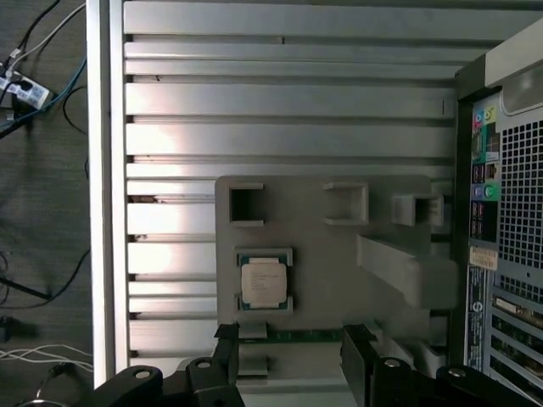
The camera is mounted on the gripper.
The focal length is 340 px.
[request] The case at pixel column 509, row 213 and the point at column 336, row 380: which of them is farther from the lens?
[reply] the point at column 336, row 380
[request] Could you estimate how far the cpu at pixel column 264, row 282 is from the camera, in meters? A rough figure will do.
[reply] about 0.32 meters
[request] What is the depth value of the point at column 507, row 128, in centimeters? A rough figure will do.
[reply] about 28 centimeters
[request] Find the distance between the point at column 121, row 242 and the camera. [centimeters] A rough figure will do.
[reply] about 33 centimeters
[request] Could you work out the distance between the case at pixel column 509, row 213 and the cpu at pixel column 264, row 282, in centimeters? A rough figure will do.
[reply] about 22 centimeters
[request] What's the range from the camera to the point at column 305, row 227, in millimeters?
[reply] about 333 millimeters
